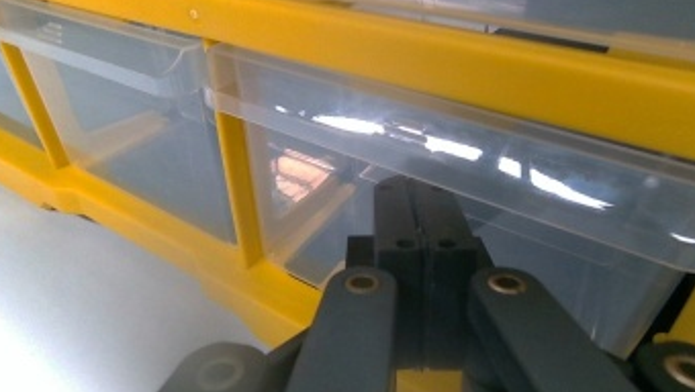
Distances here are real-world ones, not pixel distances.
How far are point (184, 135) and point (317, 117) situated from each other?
0.242 feet

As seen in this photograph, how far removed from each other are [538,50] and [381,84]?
3.2 centimetres

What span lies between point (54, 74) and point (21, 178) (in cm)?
6.7

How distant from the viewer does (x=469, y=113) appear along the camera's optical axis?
3.33 inches

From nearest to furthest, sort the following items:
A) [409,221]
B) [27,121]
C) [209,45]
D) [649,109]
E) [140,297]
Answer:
[649,109]
[409,221]
[209,45]
[140,297]
[27,121]

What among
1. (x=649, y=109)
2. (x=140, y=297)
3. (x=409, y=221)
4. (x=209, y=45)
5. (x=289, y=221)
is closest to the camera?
(x=649, y=109)

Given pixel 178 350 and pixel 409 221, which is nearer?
pixel 409 221

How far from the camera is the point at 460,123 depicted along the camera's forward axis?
87mm

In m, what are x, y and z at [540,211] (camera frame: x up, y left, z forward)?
(-0.003, -0.037, 0.084)

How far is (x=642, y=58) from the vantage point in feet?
0.222

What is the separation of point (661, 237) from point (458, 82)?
0.143 ft

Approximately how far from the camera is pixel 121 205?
0.641 ft

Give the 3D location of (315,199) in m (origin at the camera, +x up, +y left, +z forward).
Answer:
(-0.001, 0.009, 0.136)

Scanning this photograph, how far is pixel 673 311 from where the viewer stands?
0.280ft

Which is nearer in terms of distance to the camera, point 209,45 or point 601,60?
point 601,60

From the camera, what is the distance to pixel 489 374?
6.7cm

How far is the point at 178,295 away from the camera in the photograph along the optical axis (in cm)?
18.8

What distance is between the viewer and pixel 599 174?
7.4 cm

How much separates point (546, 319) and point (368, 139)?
2.14 inches

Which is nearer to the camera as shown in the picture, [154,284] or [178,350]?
[178,350]

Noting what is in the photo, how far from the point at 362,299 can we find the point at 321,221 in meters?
0.070

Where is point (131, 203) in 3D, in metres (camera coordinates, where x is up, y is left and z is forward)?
(-0.003, 0.092, 0.195)

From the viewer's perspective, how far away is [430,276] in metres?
0.079
